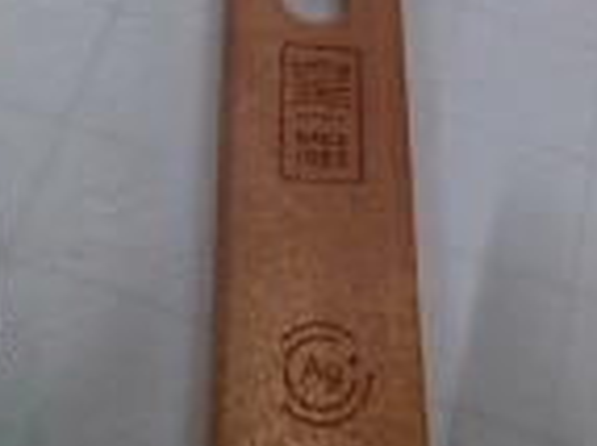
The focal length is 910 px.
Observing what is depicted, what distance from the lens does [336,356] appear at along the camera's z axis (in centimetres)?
10.9

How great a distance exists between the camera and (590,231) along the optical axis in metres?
0.129

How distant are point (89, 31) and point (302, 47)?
3.1 cm

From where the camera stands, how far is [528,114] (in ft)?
0.439

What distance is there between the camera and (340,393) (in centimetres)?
10.8

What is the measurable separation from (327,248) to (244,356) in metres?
0.017

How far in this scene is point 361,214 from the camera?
4.57 inches

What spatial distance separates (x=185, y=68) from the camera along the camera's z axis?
12.8cm

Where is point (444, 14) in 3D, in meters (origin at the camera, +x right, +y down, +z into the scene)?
(0.022, -0.032, 0.138)

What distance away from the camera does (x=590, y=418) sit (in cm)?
12.0

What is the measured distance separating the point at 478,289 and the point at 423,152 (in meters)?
0.021

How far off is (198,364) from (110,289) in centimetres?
1.5

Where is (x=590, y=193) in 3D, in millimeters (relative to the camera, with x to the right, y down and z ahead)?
(41, -4, 131)

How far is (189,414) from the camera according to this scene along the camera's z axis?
0.366 ft

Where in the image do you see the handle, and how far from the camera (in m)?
(319, 439), 0.106 m
